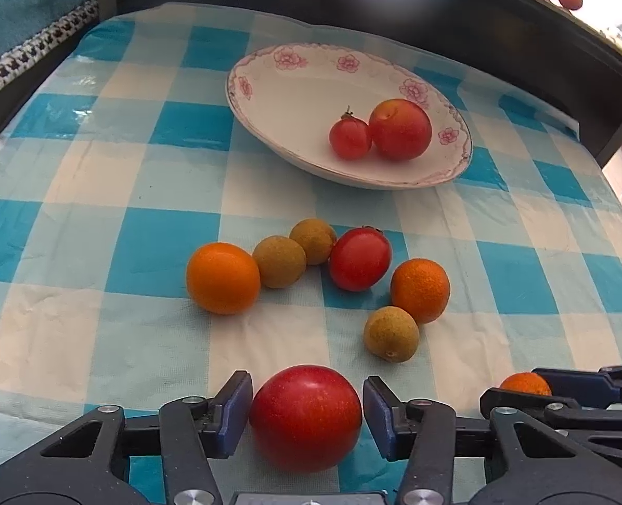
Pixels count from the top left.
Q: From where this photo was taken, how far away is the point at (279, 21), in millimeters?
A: ~325 mm.
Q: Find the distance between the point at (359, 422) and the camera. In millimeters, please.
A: ~132 mm.
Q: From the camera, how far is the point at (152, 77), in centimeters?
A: ~29.2 cm.
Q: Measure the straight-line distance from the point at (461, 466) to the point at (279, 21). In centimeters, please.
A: ~38.1 cm.
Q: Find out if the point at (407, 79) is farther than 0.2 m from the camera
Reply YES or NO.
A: YES.
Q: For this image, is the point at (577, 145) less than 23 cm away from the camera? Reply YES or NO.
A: NO.
